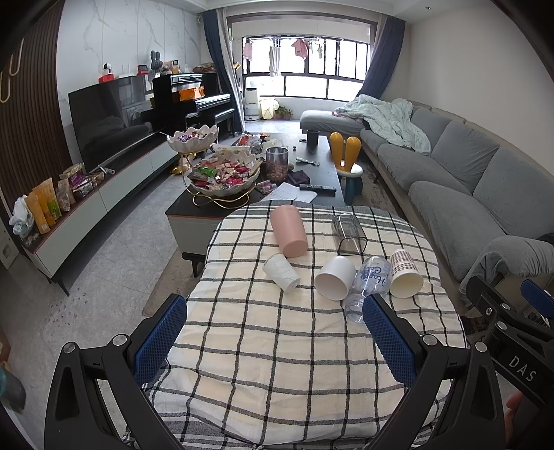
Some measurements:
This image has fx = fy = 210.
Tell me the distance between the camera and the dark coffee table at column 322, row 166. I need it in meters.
It's about 1.08 m away.
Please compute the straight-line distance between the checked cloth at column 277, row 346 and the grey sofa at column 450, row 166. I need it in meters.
Roughly 1.85 m in a straight line.
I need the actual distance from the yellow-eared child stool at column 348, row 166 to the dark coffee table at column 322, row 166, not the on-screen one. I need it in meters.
Straight line: 0.40 m.
